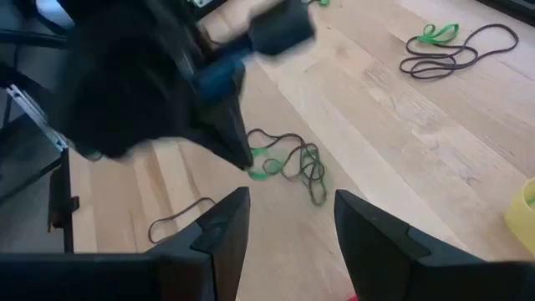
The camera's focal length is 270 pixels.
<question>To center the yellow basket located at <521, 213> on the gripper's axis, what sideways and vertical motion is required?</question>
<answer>right 202 mm and down 72 mm</answer>
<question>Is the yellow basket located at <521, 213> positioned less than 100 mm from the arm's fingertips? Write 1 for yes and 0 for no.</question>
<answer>0</answer>
